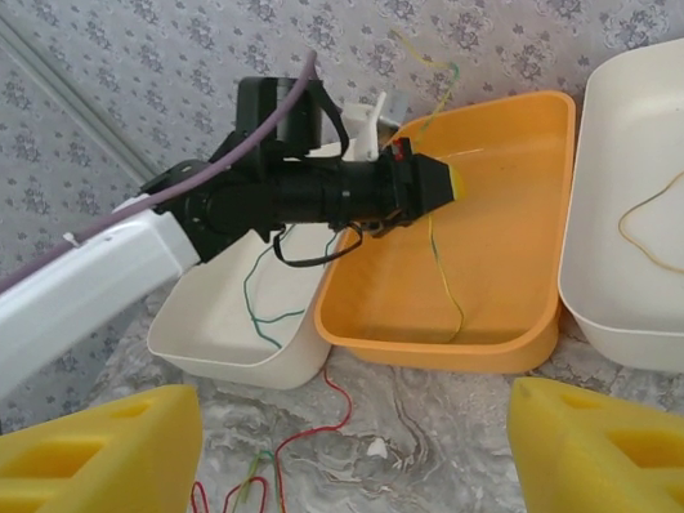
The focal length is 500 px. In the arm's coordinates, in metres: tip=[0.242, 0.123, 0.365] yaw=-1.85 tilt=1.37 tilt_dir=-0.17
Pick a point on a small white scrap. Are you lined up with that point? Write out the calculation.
Small white scrap: at (376, 449)
Going straight down, the gripper lands: below the picture
Error right in the picture ≈ -0.164 m
Error up in the picture ≈ 0.183 m
Picture right, in the arm's axes = (cos(yaw), sin(yaw)) = (cos(-1.85), sin(-1.85)) = (-0.276, -0.961)
Picture up, in the arm's axes = (-sin(yaw), cos(yaw)) = (0.961, -0.276)
Move = error right × picture right + error up × picture up = -0.164 × (-0.276, -0.961) + 0.183 × (0.961, -0.276) = (0.221, 0.107) m
Goal = tip + move = (0.242, 0.123) + (0.221, 0.107) = (0.463, 0.230) m
Length of the move = √(0.221² + 0.107²) = 0.246 m
Lined up (within 0.02 m)? 0.246 ≥ 0.02, so no
